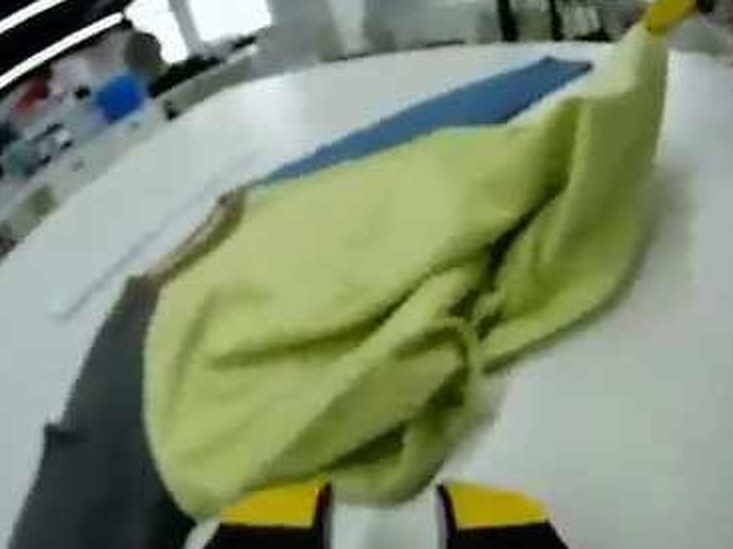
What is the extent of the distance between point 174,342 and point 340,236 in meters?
0.118

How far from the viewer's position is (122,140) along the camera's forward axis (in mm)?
1965

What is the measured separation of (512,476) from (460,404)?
3.5 cm

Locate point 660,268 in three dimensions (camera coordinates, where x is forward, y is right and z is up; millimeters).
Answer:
(171, 142, 5)

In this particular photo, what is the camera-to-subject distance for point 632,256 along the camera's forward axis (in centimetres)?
18.1

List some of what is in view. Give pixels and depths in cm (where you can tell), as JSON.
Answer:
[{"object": "grey strip", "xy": [74, 538], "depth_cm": 14.1}, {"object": "yellow-green garment", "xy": [384, 316]}]

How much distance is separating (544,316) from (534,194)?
0.219ft

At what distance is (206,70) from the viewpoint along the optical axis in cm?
237.0

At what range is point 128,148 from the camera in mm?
1990

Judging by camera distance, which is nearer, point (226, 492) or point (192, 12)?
point (226, 492)

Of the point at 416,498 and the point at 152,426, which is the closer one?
the point at 416,498

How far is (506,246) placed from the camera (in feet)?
0.668

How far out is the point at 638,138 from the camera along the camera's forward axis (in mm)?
187

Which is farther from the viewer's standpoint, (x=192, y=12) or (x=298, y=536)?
(x=192, y=12)

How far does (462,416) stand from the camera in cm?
14.6

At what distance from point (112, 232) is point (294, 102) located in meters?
0.344

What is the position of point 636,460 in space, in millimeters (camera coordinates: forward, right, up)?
(112, 91, -61)

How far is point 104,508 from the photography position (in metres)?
0.152
